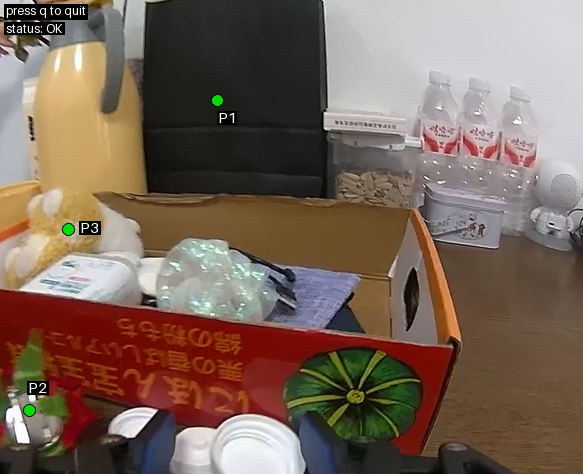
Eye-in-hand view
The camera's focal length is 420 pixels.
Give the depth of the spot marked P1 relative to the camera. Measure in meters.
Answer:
about 0.550 m
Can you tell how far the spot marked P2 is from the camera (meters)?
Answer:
about 0.148 m
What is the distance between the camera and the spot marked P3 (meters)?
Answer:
about 0.290 m
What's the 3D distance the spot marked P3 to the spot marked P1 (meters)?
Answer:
about 0.323 m
